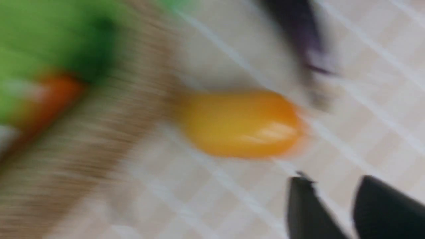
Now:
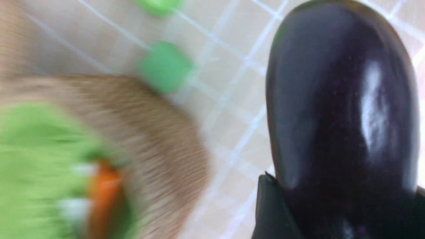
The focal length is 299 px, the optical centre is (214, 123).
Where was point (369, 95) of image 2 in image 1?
out of view
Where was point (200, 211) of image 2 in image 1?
[145, 157]
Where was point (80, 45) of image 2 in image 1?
out of view
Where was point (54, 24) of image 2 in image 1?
out of view
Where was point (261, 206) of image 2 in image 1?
on the gripper
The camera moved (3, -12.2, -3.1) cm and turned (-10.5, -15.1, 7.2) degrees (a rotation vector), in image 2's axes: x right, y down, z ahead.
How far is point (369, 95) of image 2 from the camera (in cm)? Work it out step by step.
In image 1: out of view, so can't triangulate
Depth by eye: about 7.6 cm
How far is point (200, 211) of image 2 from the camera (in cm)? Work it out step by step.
In image 1: (145, 157)
Lens distortion: small
Corrected for the turn = (145, 157) rotated by (10.5, 15.1, -7.2) degrees = (226, 105)
Shift in y = 105 - 211 = -106 px
Pixels from centre = 105 - 123 = -18 px
Depth = (focal length * move down - pixels from centre * move ahead) / shift = (299 * (-12.2) - (-18) * (-3.1)) / (-106) = (-3647.8 - 55.8) / (-106) = -3703.6 / (-106) = 34.9 cm
